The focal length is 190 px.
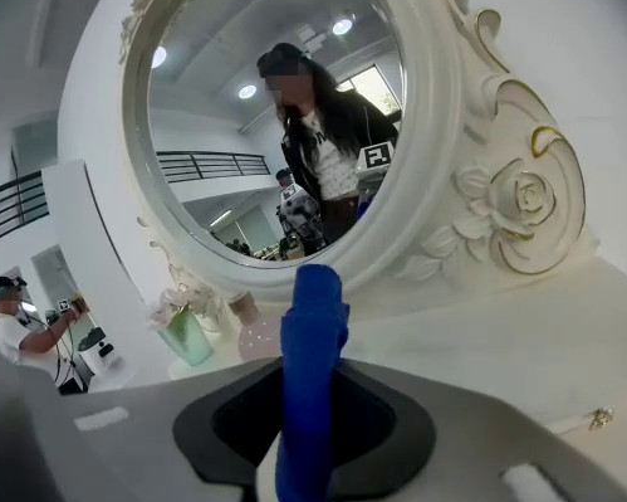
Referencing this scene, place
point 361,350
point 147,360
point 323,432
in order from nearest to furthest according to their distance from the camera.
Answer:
1. point 323,432
2. point 361,350
3. point 147,360

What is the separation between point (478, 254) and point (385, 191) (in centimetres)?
10.9

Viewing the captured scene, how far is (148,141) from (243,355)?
1.420ft

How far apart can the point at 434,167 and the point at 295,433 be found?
199 millimetres

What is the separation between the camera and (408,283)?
189 mm

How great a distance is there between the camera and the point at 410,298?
194 millimetres

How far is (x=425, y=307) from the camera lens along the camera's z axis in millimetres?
190

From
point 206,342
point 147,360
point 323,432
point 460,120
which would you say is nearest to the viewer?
point 323,432

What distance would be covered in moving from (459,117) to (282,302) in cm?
27.1

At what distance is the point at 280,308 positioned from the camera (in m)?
0.249

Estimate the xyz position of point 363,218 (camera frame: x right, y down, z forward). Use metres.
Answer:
(0.049, -0.032, 0.183)

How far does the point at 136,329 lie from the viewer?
66.0 cm

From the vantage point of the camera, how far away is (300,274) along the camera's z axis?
0.107 meters

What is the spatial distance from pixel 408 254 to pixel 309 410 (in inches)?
6.27

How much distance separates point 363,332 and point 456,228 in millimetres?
153

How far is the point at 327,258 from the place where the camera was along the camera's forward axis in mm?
211

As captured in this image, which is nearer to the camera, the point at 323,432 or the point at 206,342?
the point at 323,432

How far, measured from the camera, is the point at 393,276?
0.191 metres

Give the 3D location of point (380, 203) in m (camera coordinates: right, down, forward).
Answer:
(0.061, -0.044, 0.167)

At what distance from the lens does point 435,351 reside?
0.475 ft

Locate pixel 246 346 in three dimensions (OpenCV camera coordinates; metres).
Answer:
(-0.083, 0.118, 0.210)

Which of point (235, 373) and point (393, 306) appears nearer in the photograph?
point (235, 373)

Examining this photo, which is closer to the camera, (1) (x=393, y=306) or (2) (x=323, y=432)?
(2) (x=323, y=432)
